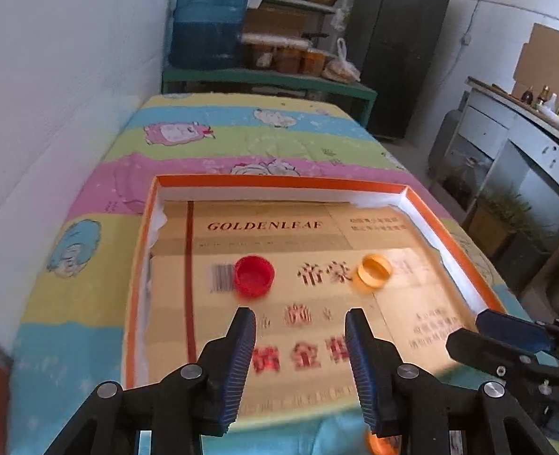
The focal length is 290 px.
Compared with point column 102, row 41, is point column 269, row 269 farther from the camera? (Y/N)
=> N
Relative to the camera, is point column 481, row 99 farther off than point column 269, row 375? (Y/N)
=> Y
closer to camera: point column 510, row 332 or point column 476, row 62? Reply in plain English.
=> Point column 510, row 332 is nearer the lens.
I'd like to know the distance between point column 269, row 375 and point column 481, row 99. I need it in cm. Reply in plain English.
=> ~154.3 centimetres
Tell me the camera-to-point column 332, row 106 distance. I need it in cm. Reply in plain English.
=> I'd estimate 73.4 centimetres.
